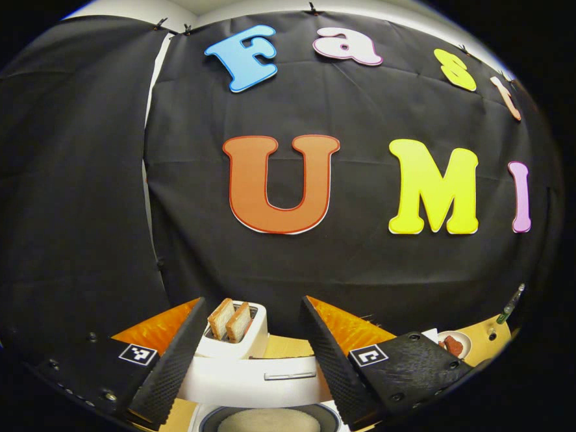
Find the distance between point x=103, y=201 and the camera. 16.4 inches
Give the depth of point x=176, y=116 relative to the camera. 21.2 inches
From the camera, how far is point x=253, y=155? 21.7 inches
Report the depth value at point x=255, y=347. 13.6 inches
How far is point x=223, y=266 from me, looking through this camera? 22.9 inches
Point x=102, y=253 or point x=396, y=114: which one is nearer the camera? point x=102, y=253
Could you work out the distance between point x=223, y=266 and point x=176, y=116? 22.7 inches
